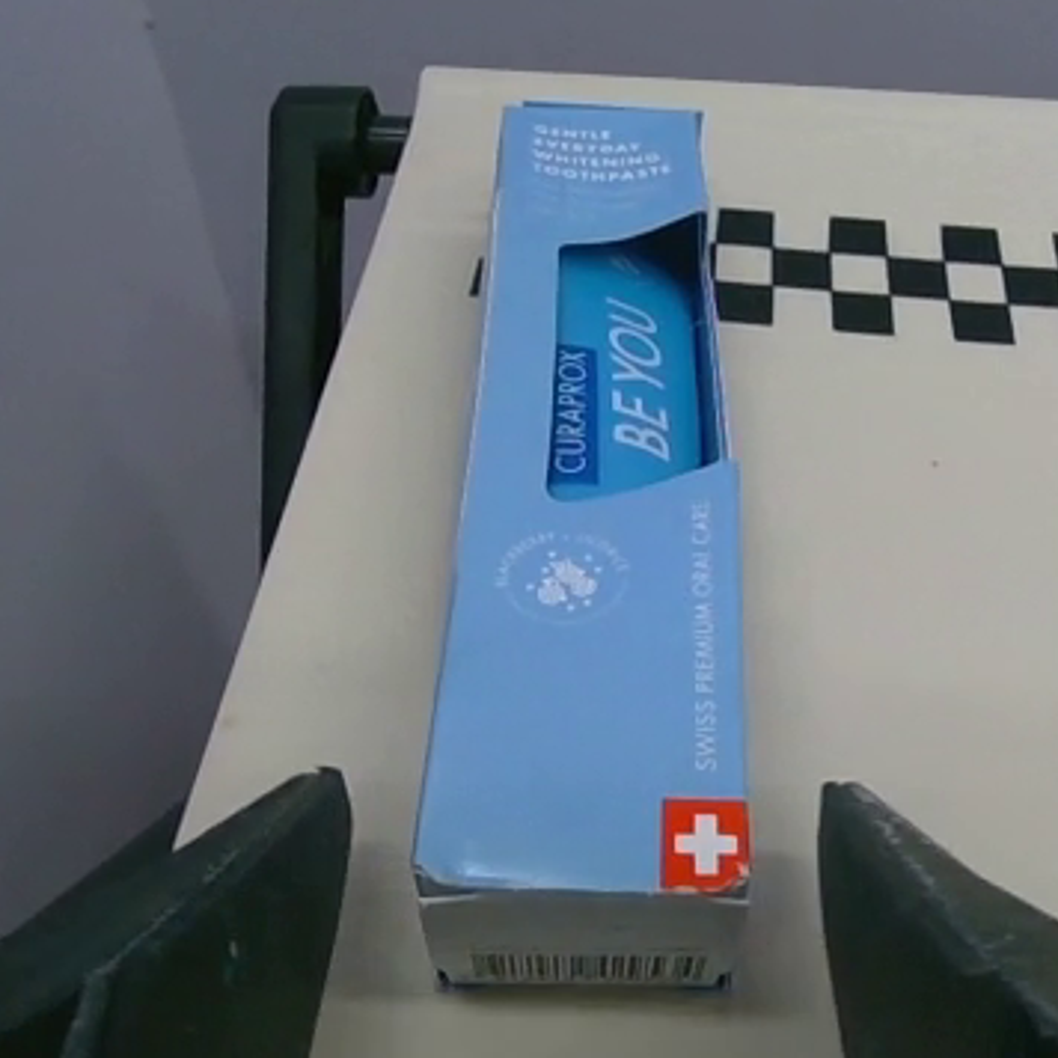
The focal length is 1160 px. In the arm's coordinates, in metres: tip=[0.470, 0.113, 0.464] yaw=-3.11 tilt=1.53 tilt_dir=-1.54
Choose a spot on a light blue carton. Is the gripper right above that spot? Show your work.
Light blue carton: at (581, 851)
Where the gripper would land: (579, 801)
Error right in the picture ≈ 0.001 m
Error up in the picture ≈ -0.017 m
Picture right, in the arm's axes = (cos(yaw), sin(yaw)) = (cos(-3.11), sin(-3.11)) = (-1.000, -0.032)
Picture up, in the arm's axes = (-sin(yaw), cos(yaw)) = (0.032, -1.000)
Move = error right × picture right + error up × picture up = 0.001 × (-1.000, -0.032) + (-0.017) × (0.032, -1.000) = (-0.002, 0.017) m
Target = tip + move = (0.470, 0.113) + (-0.002, 0.017) = (0.468, 0.130) m
Length of the move = √((-0.002)² + 0.017²) = 0.017 m
Lined up (within 0.02 m)? 0.017 < 0.02, so yes
